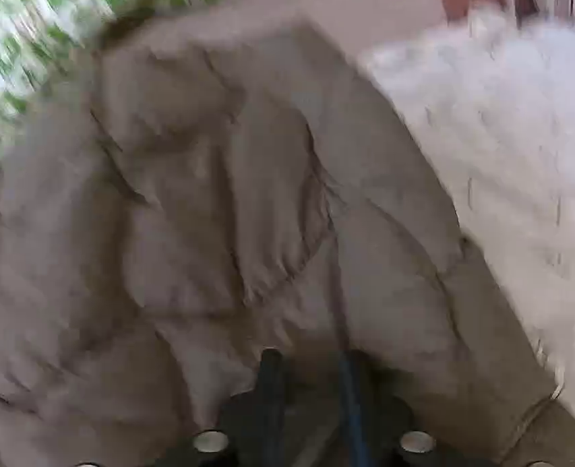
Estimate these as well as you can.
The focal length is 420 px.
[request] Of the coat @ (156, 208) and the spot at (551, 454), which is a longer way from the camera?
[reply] coat @ (156, 208)
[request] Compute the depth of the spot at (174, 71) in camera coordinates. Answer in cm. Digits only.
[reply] 20.6
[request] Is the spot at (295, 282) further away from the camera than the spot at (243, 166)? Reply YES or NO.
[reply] NO.
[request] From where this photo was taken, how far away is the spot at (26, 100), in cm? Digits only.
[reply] 34.5
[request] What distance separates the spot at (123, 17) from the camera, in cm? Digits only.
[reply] 34.1
